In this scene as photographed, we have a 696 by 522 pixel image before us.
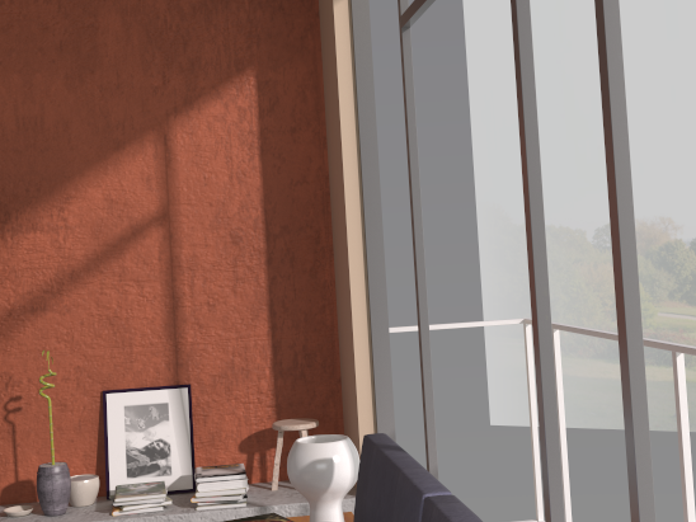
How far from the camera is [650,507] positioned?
2.40 meters

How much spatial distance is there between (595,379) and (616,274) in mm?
20708

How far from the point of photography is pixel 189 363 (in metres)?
6.02

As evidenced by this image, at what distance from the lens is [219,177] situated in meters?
6.04

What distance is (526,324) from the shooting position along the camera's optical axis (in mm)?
5671

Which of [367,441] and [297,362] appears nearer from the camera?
[367,441]

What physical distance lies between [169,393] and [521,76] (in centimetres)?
360

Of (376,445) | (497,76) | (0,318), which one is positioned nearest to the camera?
(376,445)

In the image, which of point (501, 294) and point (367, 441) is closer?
point (367, 441)

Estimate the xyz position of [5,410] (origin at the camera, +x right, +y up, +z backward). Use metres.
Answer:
(-1.78, -0.78, -5.89)

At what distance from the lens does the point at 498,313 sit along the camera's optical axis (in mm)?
23580

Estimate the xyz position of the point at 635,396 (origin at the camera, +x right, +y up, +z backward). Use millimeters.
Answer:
(606, -285, -2396)

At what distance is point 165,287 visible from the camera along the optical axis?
236 inches

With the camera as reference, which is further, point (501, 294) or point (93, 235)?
point (501, 294)

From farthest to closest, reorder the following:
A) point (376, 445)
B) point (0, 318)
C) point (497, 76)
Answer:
1. point (497, 76)
2. point (0, 318)
3. point (376, 445)

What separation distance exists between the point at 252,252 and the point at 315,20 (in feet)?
4.30

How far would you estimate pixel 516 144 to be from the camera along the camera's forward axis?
914 inches

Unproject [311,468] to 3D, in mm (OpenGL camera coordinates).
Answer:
(-108, -612, -3375)

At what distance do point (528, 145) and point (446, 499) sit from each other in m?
1.00

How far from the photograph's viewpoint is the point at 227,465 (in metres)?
5.80

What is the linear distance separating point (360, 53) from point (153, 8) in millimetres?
1245

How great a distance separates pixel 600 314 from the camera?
22427mm

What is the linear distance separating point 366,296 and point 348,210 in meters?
0.43
